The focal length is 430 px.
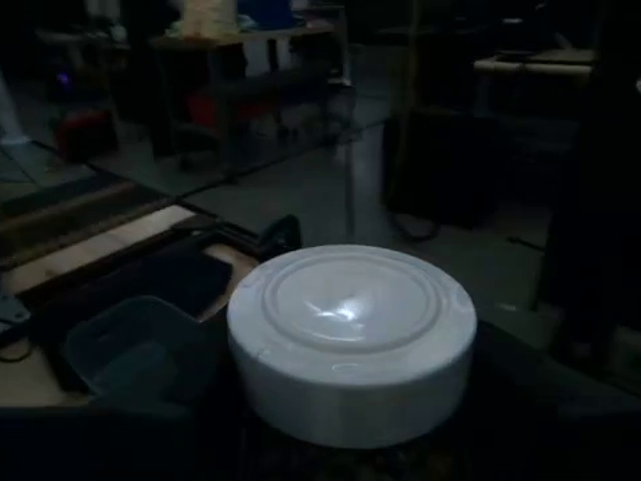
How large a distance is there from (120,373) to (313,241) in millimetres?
1920

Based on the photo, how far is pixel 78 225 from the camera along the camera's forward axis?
8.300 ft

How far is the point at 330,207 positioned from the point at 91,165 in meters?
2.114

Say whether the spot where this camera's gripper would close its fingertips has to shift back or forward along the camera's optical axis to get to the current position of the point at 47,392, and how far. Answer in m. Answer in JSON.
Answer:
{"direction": "forward", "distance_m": 0.320}

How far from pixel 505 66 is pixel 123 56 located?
116.18 inches

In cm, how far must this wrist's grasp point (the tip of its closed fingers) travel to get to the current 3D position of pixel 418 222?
245.1

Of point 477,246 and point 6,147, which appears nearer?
point 477,246

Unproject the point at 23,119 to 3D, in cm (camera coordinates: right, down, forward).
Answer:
(-295.2, -120.1, 420.7)

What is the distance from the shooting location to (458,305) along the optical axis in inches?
3.12

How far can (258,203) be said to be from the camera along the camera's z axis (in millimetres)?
2787

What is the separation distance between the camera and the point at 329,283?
3.21 inches

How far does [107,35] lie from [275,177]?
2125 mm

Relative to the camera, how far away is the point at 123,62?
11.677ft

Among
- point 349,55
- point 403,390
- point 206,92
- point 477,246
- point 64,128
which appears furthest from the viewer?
point 349,55

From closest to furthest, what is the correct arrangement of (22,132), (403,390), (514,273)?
1. (403,390)
2. (514,273)
3. (22,132)

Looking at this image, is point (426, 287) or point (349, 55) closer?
point (426, 287)

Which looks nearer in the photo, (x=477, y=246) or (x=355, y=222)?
(x=477, y=246)

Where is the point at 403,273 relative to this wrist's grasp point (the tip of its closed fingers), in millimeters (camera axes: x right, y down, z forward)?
(9, -13, -24)

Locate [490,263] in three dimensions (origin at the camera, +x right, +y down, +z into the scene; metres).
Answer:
(0.815, 0.112, 2.113)

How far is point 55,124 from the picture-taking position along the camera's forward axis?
3355 millimetres

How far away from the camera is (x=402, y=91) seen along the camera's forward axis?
7.972 feet

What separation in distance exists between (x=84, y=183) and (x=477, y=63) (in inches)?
107.53

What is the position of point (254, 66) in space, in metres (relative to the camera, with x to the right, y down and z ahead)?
(-0.485, -1.276, 3.180)

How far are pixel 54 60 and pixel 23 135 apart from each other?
807mm

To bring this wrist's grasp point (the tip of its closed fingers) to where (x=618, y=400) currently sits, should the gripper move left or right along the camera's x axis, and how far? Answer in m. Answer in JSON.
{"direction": "right", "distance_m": 0.036}

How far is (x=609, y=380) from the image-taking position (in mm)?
1486

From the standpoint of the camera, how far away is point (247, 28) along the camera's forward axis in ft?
9.495
